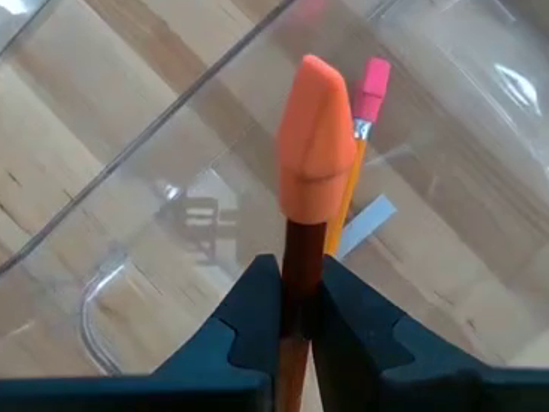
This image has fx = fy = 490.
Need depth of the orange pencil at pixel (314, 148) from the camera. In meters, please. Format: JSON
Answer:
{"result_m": 0.080}
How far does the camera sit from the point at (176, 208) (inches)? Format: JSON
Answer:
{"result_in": 8.3}
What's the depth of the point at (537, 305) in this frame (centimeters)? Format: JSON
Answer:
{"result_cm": 21.5}
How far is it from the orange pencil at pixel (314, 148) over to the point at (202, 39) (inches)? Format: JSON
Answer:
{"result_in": 5.7}
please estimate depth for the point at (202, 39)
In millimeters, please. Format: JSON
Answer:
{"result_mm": 206}
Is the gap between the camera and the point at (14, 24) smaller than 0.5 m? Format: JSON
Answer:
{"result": true}
